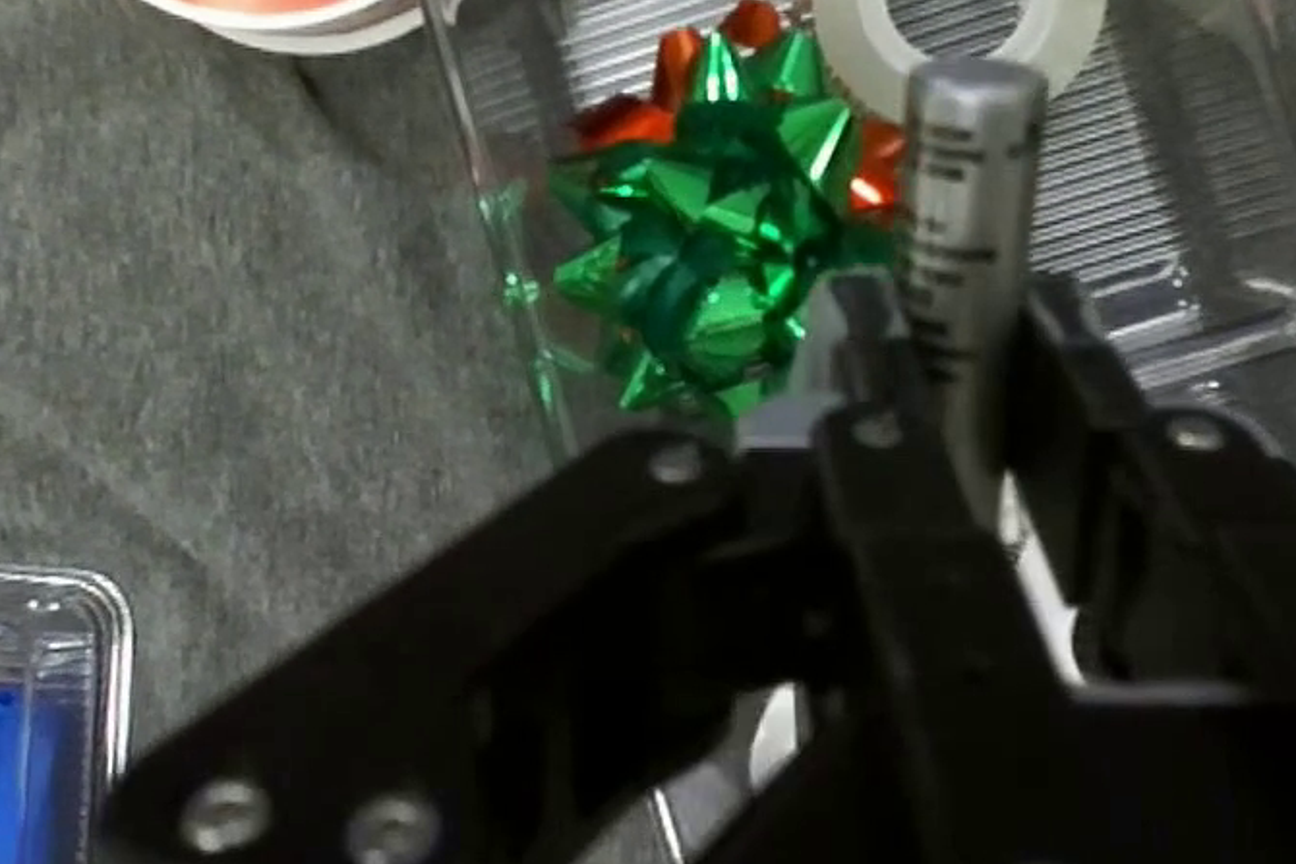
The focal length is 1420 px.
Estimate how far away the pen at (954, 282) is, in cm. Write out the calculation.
Actual size ≈ 1.3 cm
Edges: (898, 276), (1020, 289)
Size in the image = √((1020 − 898)² + (289 − 276)²) = 123 px
Depth = focal length × actual size / size in the image = 1420 × 1.3 / 123 = 15.0 cm
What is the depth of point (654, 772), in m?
0.117
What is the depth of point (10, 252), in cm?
30.9
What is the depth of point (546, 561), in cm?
10.6
